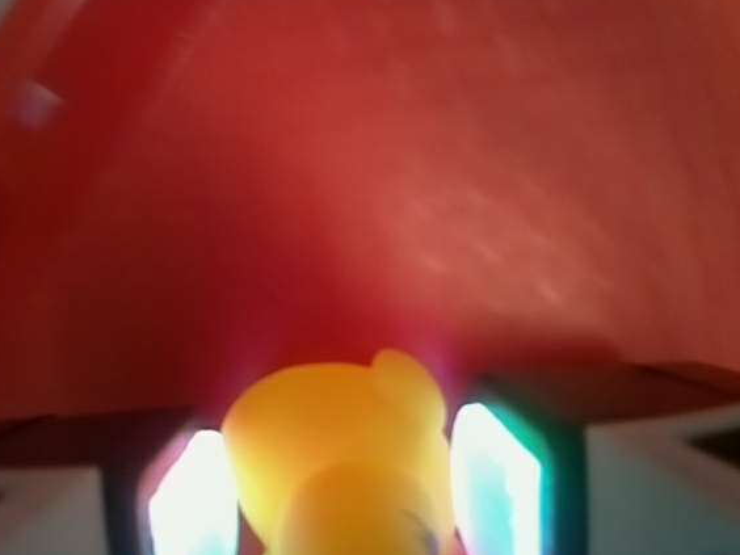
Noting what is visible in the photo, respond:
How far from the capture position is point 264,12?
0.233 feet

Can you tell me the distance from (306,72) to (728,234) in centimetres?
8.2

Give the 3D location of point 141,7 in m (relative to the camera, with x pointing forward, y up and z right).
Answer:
(0.070, 0.047, -0.039)

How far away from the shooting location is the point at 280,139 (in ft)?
0.239

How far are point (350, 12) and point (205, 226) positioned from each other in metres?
0.044

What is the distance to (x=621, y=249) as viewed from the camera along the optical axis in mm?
77

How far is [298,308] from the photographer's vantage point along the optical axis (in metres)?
0.075

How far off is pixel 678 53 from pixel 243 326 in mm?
92

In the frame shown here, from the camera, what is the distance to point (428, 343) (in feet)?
0.251

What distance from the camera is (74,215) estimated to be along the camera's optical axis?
0.235 feet

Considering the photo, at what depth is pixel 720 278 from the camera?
0.258 ft

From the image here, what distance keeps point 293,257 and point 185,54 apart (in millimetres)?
39

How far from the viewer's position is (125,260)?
0.238 feet

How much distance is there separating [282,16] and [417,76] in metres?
0.025

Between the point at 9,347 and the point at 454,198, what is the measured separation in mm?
85

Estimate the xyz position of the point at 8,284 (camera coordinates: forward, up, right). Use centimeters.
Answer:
(7.1, -0.1, -6.6)

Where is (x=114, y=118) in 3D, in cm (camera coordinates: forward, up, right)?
(7.1, 2.8, -4.4)

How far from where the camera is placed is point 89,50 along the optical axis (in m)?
0.070
